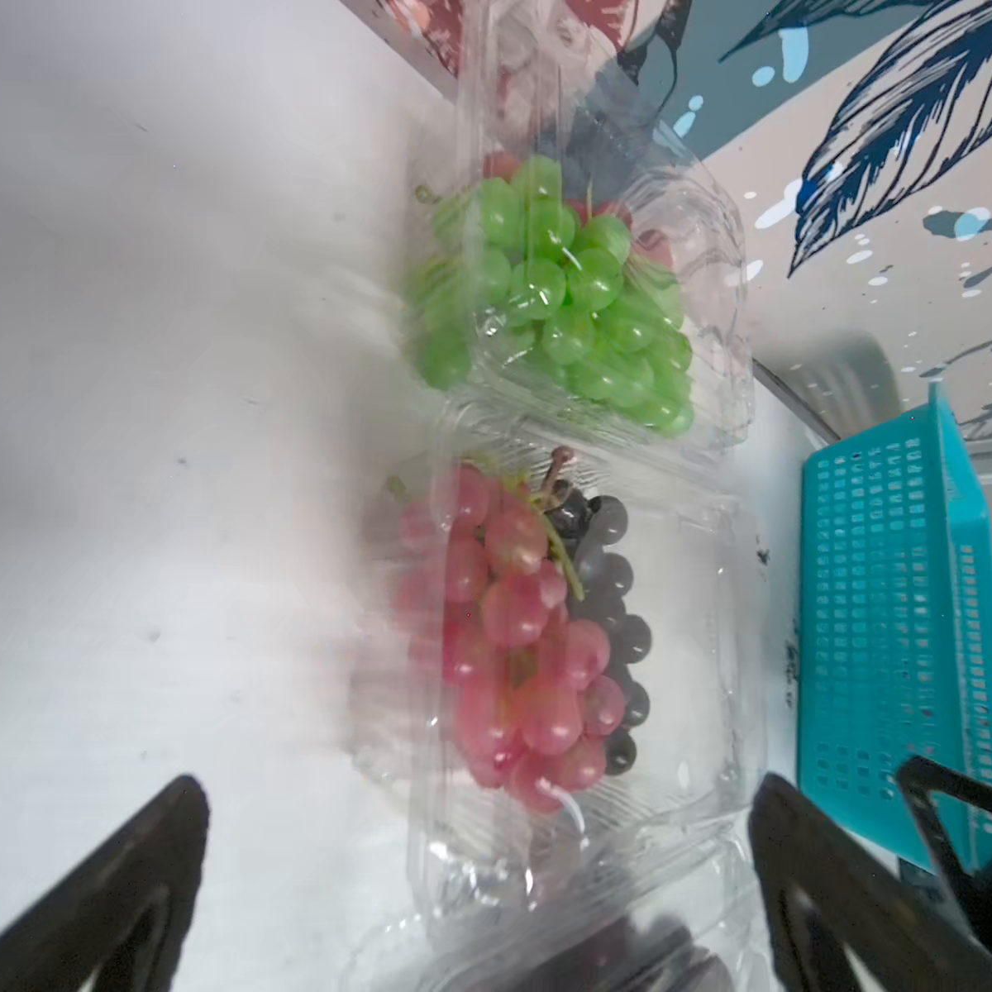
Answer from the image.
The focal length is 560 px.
Operator question: is the turquoise basket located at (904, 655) to the gripper's left in this view?
1) No 2) Yes
1
Whether the container located at (574, 287) is to the gripper's right.
1) No 2) Yes
2
Is the turquoise basket beyond where the jaws end up after a 30 cm advance along their pointing direction?
1) Yes 2) No
2
How much further along its pointing direction must the tool tip go to reach the level of the container located at (574, 287)?
1) 4.7 cm 2) 7.7 cm 3) 12.4 cm 4) 2.9 cm
3
Which vertical way does the arm shift, in its camera's picture, to aim straight at the container located at (574, 287)?
1) up 2) down
1
